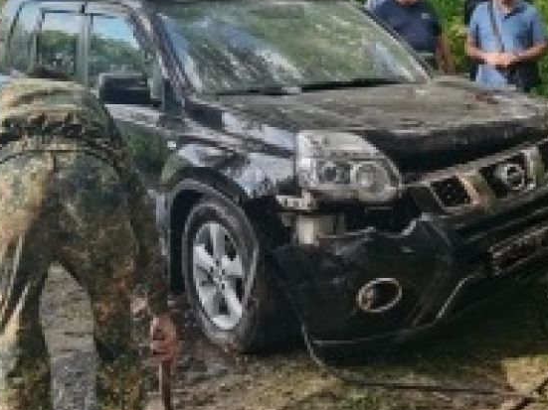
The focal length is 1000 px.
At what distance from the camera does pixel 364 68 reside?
5.49m

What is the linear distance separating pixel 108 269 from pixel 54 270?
10.8 feet

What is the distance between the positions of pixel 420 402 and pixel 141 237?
135 cm

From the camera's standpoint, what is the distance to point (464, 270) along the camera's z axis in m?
4.31

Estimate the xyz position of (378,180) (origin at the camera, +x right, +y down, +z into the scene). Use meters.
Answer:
(0.45, -0.11, 4.27)

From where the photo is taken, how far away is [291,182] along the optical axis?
436 cm

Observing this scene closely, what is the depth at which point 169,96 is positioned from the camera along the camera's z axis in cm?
509

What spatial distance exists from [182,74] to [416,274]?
166cm

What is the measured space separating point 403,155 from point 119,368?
4.83 ft

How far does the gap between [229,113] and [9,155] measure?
4.49 feet

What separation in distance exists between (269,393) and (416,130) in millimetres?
1320

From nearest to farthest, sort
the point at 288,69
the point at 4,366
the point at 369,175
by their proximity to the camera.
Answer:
the point at 4,366 < the point at 369,175 < the point at 288,69

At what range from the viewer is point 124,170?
378cm

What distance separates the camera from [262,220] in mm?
4506

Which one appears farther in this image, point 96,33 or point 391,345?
point 96,33

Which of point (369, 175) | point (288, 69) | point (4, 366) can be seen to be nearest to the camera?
point (4, 366)

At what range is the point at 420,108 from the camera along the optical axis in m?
4.75

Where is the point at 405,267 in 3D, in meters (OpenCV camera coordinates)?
(0.56, 0.27, 4.26)

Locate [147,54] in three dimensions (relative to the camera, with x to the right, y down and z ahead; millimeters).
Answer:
(-657, -792, 5278)

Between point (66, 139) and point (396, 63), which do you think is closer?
point (66, 139)

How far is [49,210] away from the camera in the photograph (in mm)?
3557

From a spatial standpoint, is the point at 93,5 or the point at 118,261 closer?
the point at 118,261

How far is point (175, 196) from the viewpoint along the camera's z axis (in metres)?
5.06
